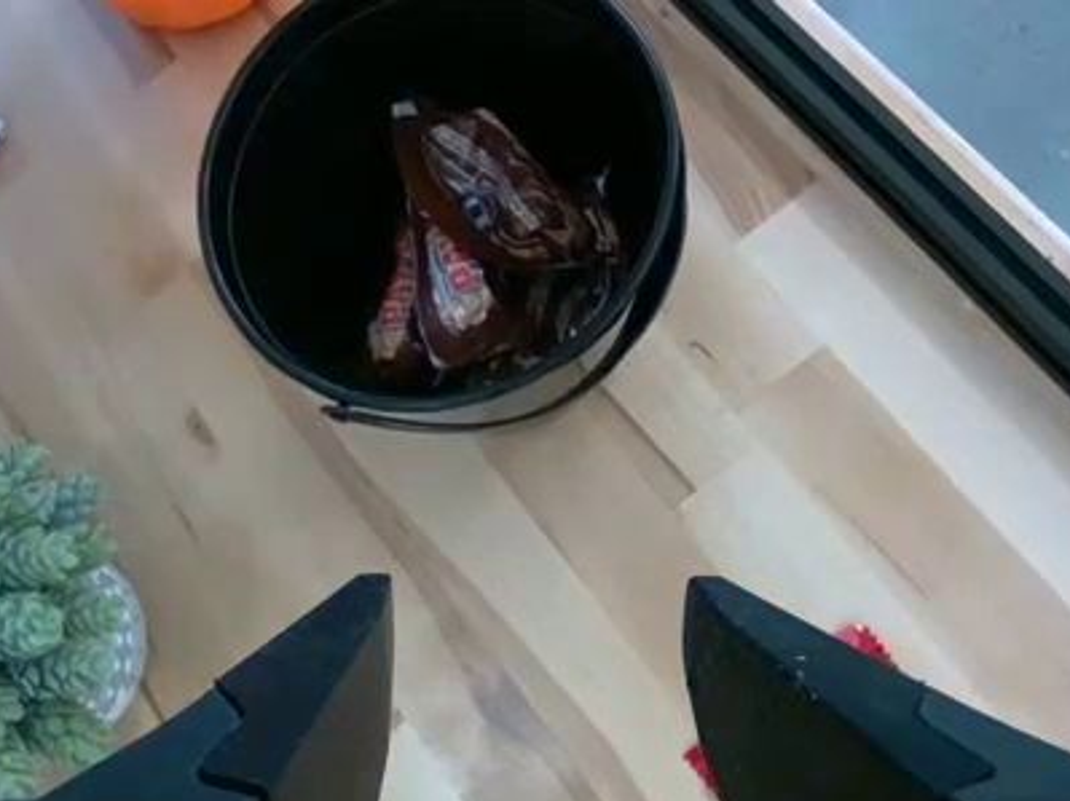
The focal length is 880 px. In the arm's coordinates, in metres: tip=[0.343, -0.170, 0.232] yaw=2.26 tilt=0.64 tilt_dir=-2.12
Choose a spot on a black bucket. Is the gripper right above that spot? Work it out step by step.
Black bucket: at (545, 62)
Going straight down, the gripper lands at: (651, 668)
Error right in the image: about -0.023 m
Error up in the image: about 0.199 m
Image right, in the arm's axes = (cos(yaw), sin(yaw)) = (cos(2.26), sin(2.26)) = (-0.636, 0.772)
Image up, in the arm's axes = (-sin(yaw), cos(yaw)) = (-0.772, -0.636)
Move = error right * image right + error up * image up = -0.023 * (-0.636, 0.772) + 0.199 * (-0.772, -0.636) = (-0.139, -0.144) m
Target = tip + move = (0.343, -0.170) + (-0.139, -0.144) = (0.204, -0.314) m
Distance to move = sqrt((-0.139)^2 + (-0.144)^2) = 0.200 m
Lined up (within 0.02 m)? 0.200 >= 0.02, so no
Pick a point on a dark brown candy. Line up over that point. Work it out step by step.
Dark brown candy: at (486, 191)
Going straight down, the gripper lands at: (651, 668)
Error right in the image: about -0.047 m
Error up in the image: about 0.162 m
Image right, in the arm's axes = (cos(yaw), sin(yaw)) = (cos(2.26), sin(2.26)) = (-0.636, 0.772)
Image up, in the arm's axes = (-sin(yaw), cos(yaw)) = (-0.772, -0.636)
Move = error right * image right + error up * image up = -0.047 * (-0.636, 0.772) + 0.162 * (-0.772, -0.636) = (-0.095, -0.139) m
Target = tip + move = (0.343, -0.170) + (-0.095, -0.139) = (0.248, -0.309) m
Distance to move = sqrt((-0.095)^2 + (-0.139)^2) = 0.168 m
Lined up already (within 0.02 m)? 0.168 >= 0.02, so no
